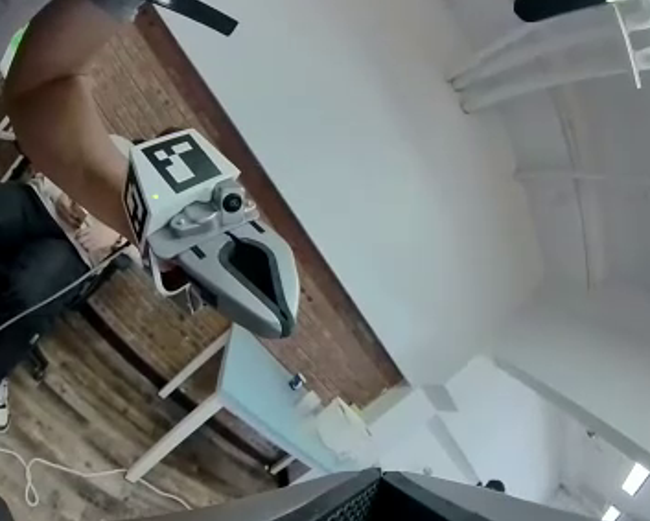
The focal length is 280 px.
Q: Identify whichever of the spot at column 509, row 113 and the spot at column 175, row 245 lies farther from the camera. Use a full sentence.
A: Comparing how far the spot at column 509, row 113 and the spot at column 175, row 245 are from the camera, the farther is the spot at column 509, row 113.
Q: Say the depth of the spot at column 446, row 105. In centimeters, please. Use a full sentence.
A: The camera depth at the spot at column 446, row 105 is 167 centimeters.
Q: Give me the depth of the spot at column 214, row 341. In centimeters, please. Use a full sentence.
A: From where the picture was taken, the spot at column 214, row 341 is about 170 centimeters away.
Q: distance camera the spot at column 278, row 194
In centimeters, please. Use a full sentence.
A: Measured from the camera, the spot at column 278, row 194 is 167 centimeters away.
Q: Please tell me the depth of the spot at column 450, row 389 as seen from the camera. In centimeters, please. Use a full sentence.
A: From the viewpoint of this photo, the spot at column 450, row 389 is 178 centimeters away.
